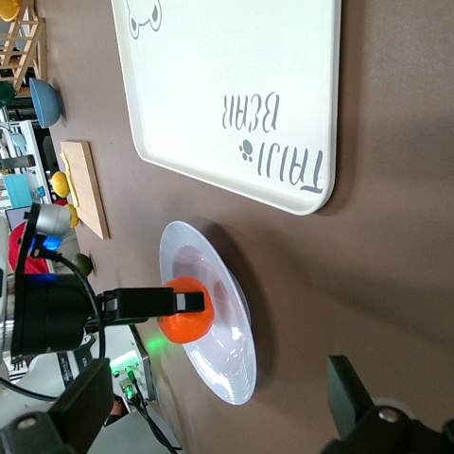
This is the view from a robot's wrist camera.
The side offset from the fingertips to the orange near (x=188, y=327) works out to 52 mm to the left.
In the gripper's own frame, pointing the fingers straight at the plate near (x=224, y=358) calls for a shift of 12 mm to the left and 130 mm down.
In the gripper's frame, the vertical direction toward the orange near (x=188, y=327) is down.
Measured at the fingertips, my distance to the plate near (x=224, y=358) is 296 mm.
